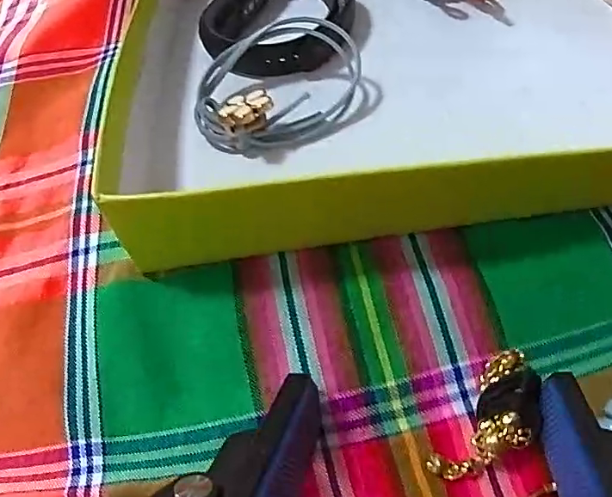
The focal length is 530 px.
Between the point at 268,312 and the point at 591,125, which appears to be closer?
the point at 268,312

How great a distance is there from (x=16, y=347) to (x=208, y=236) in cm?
7.0

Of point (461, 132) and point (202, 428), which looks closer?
point (202, 428)

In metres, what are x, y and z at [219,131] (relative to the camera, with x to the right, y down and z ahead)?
(-0.028, -0.037, 0.164)

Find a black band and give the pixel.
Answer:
(272, 7)

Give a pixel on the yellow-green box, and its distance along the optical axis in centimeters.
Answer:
[461, 196], 13.0 centimeters

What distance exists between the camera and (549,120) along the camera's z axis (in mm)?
162

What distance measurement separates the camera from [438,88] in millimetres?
173

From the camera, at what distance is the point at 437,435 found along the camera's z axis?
0.117m

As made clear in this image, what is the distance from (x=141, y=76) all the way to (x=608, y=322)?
0.164 metres

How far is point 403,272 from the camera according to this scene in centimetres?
14.1

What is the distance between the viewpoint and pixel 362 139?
16.4cm

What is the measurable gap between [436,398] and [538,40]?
0.149 m

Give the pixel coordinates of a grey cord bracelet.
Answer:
(281, 88)

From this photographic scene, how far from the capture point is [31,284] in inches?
5.93

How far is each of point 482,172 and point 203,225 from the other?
69 mm

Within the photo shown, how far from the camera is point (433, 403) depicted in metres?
0.122

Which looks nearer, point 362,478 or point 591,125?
point 362,478

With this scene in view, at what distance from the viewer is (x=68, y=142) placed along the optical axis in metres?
0.180

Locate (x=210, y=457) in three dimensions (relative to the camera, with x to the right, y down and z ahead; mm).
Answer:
(-25, 49, 119)
